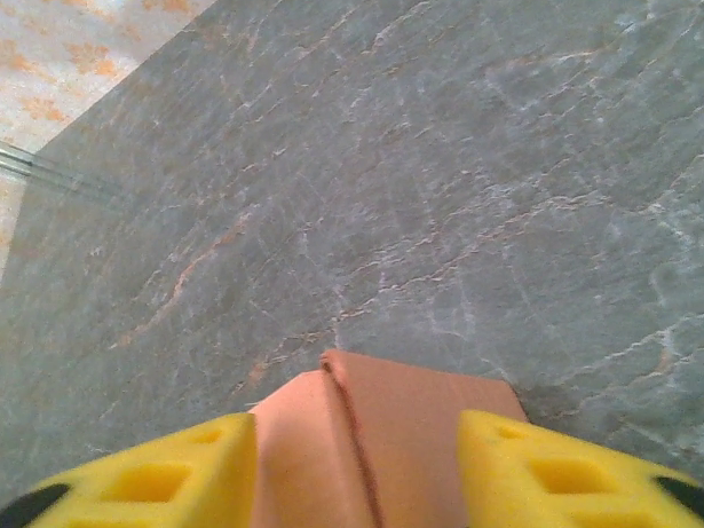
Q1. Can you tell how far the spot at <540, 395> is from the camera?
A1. ~0.161 metres

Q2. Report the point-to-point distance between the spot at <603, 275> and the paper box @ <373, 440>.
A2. ~0.112 metres

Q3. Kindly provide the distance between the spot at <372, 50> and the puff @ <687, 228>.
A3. The camera can't see the puff from here.

